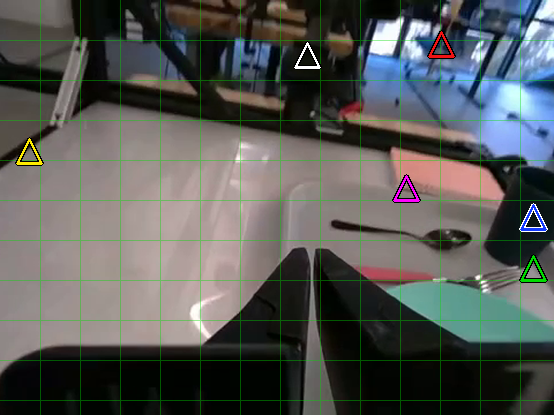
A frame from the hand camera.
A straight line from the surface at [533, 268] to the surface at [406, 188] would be twenty centimetres long.
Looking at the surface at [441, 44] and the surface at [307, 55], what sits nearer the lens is the surface at [307, 55].
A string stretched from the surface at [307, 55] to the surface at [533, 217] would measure thirty-nine centimetres.
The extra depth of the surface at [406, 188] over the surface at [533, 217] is sixteen centimetres.
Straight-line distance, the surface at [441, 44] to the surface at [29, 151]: four hundred forty-six centimetres.
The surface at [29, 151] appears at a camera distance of fifty-one centimetres.
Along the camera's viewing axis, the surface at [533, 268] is forty-six centimetres out.
